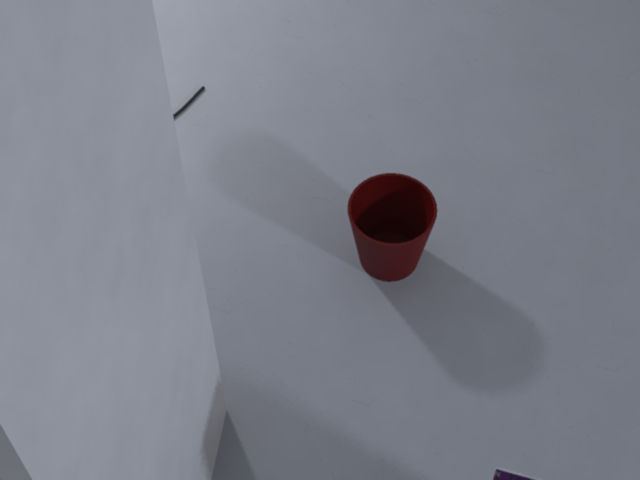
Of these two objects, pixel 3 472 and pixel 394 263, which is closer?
pixel 3 472

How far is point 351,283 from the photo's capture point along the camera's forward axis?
1207 mm

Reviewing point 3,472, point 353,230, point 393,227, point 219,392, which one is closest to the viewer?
point 3,472

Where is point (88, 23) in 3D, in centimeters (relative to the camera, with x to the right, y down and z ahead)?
(-11.4, -10.7, 55.8)

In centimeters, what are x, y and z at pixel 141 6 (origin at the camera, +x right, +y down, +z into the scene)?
(-10.2, -13.3, 64.8)

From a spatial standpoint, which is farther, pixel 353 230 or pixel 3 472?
pixel 353 230

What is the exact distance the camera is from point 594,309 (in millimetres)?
1185

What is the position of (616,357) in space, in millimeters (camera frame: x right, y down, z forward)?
(302, 120, 1153)

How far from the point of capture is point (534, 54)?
1389 mm

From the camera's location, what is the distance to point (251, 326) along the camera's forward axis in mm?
1179

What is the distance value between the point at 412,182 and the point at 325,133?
185 millimetres

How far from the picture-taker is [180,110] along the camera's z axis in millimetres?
1339

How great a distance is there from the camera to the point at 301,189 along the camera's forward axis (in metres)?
1.277

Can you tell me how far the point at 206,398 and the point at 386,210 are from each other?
0.319m

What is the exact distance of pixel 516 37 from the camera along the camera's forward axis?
1405 mm

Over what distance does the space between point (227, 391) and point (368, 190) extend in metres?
0.253

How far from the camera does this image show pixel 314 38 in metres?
1.408

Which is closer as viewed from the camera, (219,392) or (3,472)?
(3,472)

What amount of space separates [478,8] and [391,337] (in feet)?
1.610

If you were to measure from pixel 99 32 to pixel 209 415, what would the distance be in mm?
527

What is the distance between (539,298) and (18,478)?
0.742m

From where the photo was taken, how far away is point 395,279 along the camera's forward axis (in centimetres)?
120.3

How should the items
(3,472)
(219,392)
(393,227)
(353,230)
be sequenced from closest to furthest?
(3,472), (219,392), (353,230), (393,227)
